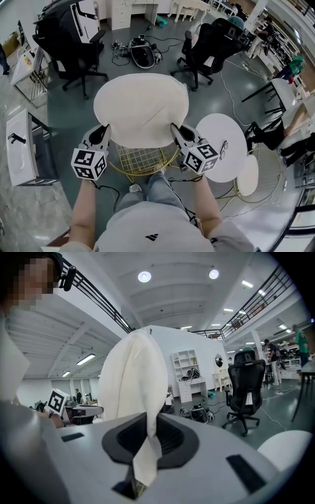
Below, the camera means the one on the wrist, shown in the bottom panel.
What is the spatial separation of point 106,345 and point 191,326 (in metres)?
7.517

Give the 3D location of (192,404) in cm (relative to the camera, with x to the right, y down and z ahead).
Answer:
(113.2, 82.0, 204.1)

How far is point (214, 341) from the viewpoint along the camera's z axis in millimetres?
2580

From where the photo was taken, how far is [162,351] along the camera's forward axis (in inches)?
115.39

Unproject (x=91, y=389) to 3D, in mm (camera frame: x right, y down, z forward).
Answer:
(-4925, 1027, 4708)

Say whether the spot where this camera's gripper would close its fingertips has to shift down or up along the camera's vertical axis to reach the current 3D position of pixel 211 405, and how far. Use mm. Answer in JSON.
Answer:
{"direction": "down", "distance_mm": 693}

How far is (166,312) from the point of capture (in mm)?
4468

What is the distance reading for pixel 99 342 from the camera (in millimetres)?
1928

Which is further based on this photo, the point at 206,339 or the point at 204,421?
the point at 206,339

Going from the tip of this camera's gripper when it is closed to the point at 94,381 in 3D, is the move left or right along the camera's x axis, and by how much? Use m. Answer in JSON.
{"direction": "left", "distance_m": 4.667}

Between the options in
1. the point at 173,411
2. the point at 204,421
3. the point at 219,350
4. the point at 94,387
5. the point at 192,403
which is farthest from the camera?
the point at 94,387

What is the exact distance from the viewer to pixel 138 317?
3.932 m

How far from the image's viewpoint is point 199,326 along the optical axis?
556.2cm

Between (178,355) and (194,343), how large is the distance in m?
0.936

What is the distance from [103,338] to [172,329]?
273.3cm

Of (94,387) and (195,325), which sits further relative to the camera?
(195,325)

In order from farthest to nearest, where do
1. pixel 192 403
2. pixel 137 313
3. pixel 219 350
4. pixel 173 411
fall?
pixel 137 313 > pixel 219 350 > pixel 192 403 > pixel 173 411

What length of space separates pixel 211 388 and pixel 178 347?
87.37 inches

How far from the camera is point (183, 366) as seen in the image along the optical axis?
8.831 feet

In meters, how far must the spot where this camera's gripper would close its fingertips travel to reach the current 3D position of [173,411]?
2.011

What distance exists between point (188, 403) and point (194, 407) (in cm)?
52.8

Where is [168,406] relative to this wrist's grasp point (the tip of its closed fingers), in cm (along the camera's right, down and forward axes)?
(27.8, 51.3, 124.9)

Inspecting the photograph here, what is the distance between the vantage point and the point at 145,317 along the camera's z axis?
183.39 inches

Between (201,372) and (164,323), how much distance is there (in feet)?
17.752

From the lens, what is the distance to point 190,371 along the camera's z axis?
2.454 metres

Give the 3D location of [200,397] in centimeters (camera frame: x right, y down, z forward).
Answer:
(162.7, 73.3, 234.9)

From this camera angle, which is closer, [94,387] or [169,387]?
[169,387]
